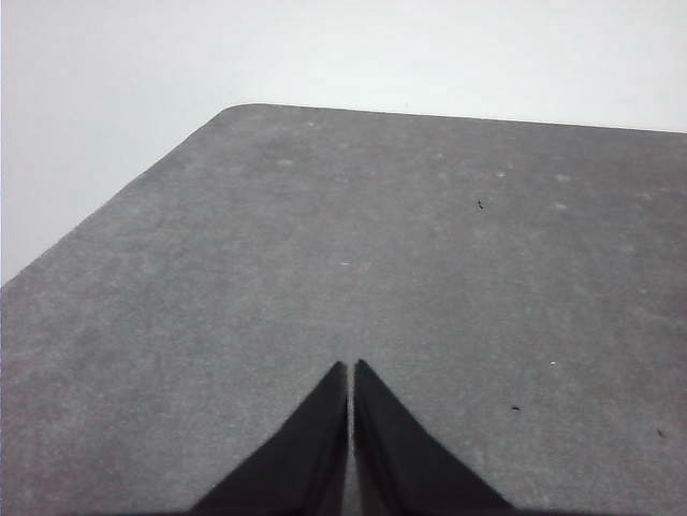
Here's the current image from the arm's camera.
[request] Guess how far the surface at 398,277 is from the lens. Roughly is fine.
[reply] Somewhere near 0.36m.
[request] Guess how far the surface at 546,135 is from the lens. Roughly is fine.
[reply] Somewhere near 0.64m.
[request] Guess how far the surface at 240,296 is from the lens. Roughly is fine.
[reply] Somewhere near 0.33m.
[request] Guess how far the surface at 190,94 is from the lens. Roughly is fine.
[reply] Somewhere near 0.70m.
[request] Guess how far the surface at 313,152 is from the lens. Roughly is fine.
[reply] Somewhere near 0.56m.
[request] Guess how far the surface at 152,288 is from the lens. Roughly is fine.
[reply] Somewhere near 0.34m.
